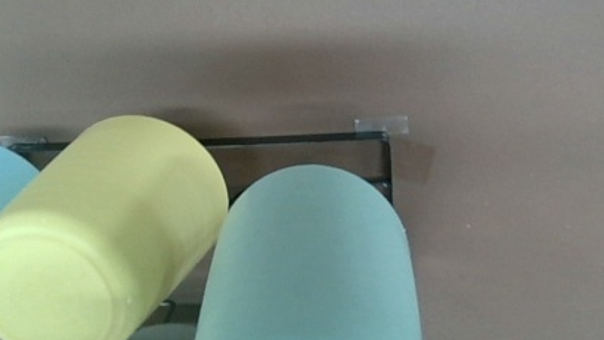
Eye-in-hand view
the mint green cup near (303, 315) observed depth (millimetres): 130
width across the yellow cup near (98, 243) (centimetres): 6.0
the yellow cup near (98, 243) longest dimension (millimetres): 99
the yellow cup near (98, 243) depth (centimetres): 17.7
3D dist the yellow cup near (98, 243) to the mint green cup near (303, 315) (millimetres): 83
